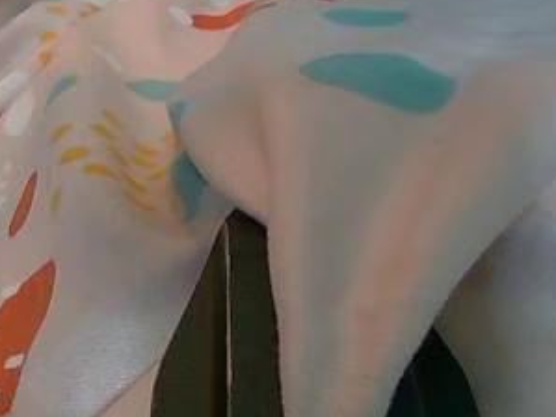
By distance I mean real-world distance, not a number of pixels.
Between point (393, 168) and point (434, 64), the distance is 30mm.
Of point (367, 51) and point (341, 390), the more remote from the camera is point (367, 51).
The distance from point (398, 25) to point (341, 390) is 77mm.
